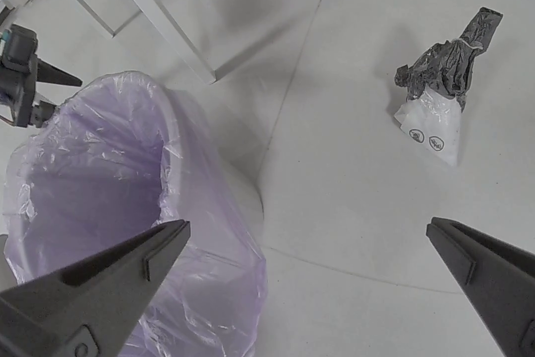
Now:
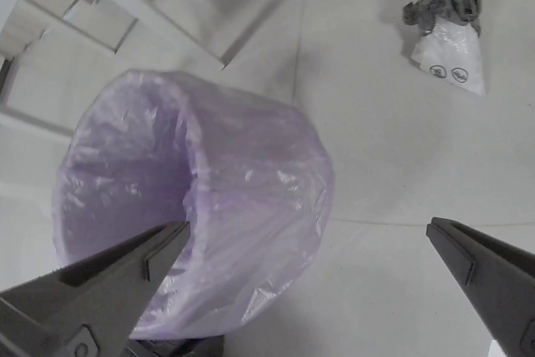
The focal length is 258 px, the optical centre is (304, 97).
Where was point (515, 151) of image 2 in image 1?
[475, 225]
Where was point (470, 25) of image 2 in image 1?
[456, 99]
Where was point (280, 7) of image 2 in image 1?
[283, 37]
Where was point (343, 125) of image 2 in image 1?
[316, 166]
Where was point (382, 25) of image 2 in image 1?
[374, 78]
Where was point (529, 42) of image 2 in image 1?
[510, 124]
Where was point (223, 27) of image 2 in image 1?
[224, 42]
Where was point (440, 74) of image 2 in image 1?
[418, 139]
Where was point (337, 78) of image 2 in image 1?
[321, 119]
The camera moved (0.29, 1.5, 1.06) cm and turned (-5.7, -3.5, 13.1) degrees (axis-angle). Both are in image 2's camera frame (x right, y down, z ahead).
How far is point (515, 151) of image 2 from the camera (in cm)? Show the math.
Match in image 1: (475, 225)
Lens distortion: too large to triangulate
Depth by eye ~ 27.6 cm
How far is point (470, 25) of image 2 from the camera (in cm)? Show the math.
Match in image 1: (456, 99)
Lens distortion: too large to triangulate
Depth by eye ~ 27.8 cm
